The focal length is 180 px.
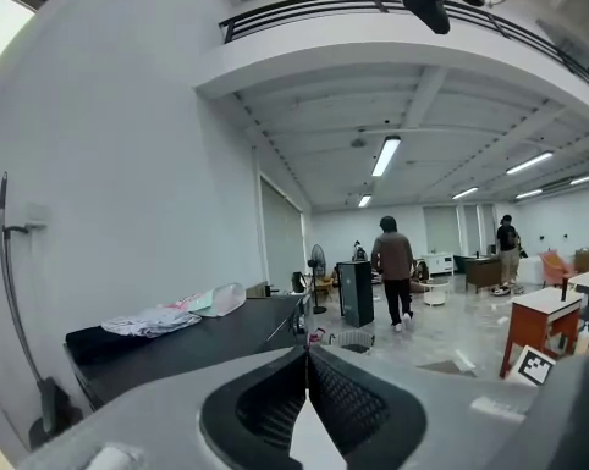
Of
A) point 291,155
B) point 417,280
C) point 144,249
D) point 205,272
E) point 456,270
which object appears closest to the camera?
point 144,249

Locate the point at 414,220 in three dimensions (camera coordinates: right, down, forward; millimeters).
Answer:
(3517, -503, 4804)

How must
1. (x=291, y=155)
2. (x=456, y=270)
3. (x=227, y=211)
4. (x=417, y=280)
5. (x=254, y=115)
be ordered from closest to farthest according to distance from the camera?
1. (x=227, y=211)
2. (x=254, y=115)
3. (x=291, y=155)
4. (x=417, y=280)
5. (x=456, y=270)

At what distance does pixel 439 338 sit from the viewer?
1783 millimetres

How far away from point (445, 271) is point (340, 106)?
572.9 centimetres

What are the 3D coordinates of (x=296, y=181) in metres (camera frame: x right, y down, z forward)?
(0.032, -1.193, 4.049)

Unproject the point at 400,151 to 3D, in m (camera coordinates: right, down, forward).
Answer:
(1.827, -1.516, 2.863)

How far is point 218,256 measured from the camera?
1.391 m

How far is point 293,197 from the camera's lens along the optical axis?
4.236 m

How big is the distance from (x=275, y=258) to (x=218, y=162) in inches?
78.07

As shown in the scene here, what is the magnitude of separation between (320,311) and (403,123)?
3503 mm

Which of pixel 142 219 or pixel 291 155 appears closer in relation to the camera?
pixel 142 219

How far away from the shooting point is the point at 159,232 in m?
0.898

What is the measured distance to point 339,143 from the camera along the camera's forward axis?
8.686ft

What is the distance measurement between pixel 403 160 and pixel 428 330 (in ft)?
10.065

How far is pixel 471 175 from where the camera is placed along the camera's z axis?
3.449 m

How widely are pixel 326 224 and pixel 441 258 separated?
12.570 feet

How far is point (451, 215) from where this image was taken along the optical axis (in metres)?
4.622

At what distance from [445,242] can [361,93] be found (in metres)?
5.191

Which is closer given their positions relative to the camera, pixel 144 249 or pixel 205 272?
pixel 144 249

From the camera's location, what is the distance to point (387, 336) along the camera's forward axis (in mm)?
2143

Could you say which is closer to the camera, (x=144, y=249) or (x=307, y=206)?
(x=144, y=249)

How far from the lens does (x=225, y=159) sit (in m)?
1.644
